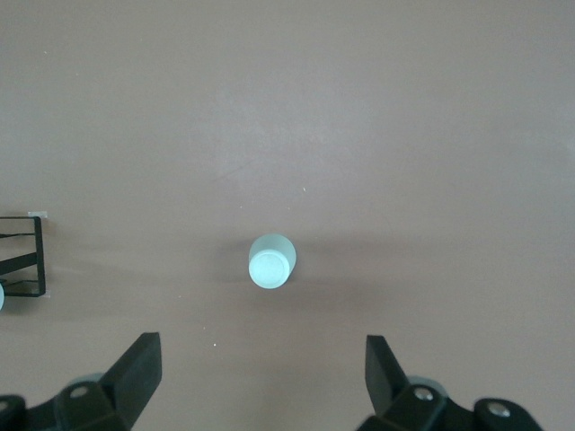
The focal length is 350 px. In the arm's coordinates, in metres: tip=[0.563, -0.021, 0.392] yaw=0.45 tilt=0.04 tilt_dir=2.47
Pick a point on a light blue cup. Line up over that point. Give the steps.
Light blue cup: pixel (272, 251)
Going straight down, the gripper lands at: (285, 234)
Gap right in the image ≈ -0.015 m
Gap up in the image ≈ -0.014 m
Image right, in the arm's axes = (cos(yaw), sin(yaw)) = (cos(0.45), sin(0.45)) = (0.900, 0.435)
Image up, in the arm's axes = (-sin(yaw), cos(yaw)) = (-0.435, 0.900)
Move = gap right × image right + gap up × image up = -0.015 × (0.900, 0.435) + (-0.014) × (-0.435, 0.900) = (-0.007, -0.019) m
Goal = tip + move = (0.563, -0.021) + (-0.007, -0.019) = (0.556, -0.040) m
Distance to move = √((-0.007)² + (-0.019)²) = 0.02025 m
Lined up to begin with (within 0.02 m)? 0.02025 ≥ 0.02, so no
